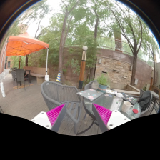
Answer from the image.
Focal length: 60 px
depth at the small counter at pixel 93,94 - 0.73m.
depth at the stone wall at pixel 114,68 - 3.31m.
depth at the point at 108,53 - 3.31m.
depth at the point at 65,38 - 2.92m.
